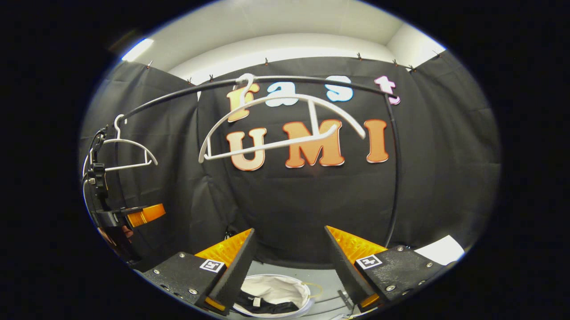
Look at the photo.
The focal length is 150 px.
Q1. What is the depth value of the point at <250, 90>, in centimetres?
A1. 94.6 centimetres

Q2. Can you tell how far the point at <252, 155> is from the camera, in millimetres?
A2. 998 millimetres

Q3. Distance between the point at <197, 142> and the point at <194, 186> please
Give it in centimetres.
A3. 42.5 centimetres

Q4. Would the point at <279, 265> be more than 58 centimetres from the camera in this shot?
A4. Yes

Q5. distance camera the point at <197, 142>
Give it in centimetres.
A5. 104.5 centimetres

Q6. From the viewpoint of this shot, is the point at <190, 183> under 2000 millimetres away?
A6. Yes

